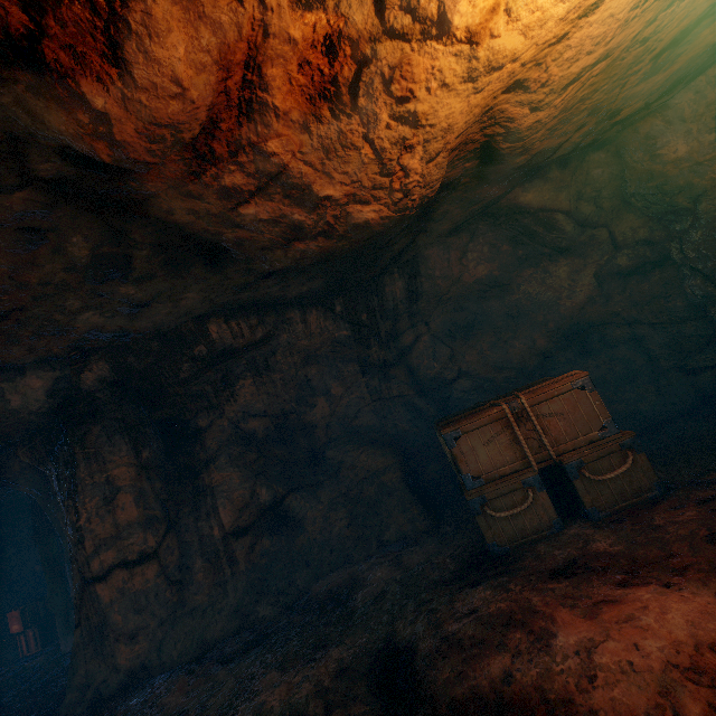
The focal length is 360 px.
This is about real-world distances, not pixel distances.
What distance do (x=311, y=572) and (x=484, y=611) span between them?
4.14 m

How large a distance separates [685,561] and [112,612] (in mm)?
7309

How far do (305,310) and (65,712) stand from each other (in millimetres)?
7406

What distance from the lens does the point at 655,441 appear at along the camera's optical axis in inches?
248

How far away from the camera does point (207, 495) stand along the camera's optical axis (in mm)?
6828

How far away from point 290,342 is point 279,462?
2691 mm

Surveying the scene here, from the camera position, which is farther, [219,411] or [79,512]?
[219,411]

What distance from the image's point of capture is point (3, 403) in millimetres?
5633

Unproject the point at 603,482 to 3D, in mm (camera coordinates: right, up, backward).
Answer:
(3084, -1567, -4496)

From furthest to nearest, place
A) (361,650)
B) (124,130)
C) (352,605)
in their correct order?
(352,605)
(361,650)
(124,130)

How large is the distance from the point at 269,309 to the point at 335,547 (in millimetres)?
4774

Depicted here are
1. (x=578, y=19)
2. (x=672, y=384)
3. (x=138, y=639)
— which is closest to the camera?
(x=578, y=19)

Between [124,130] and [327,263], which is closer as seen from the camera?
[124,130]

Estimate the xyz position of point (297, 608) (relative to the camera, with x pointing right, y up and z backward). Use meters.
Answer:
(-0.98, -4.03, -5.77)

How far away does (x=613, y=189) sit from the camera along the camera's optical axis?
670cm

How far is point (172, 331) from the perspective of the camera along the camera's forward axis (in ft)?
21.2

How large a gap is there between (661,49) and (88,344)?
344 inches

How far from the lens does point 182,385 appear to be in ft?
22.6

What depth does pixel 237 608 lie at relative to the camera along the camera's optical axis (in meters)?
5.89

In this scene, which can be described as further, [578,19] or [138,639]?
[138,639]

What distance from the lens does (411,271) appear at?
8.10 m

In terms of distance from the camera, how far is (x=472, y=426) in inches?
191

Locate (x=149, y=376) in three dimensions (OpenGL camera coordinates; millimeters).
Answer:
(-3843, -340, -6594)
